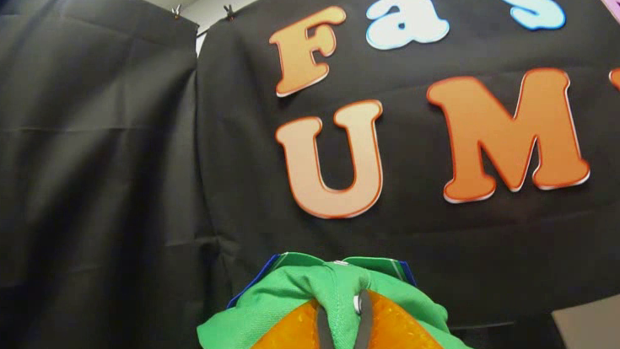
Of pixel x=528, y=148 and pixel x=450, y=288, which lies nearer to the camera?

pixel x=528, y=148

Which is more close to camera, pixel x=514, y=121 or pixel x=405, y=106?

pixel x=514, y=121

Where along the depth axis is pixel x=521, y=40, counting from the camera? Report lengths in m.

0.453

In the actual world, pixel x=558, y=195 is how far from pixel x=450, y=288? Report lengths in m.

0.376

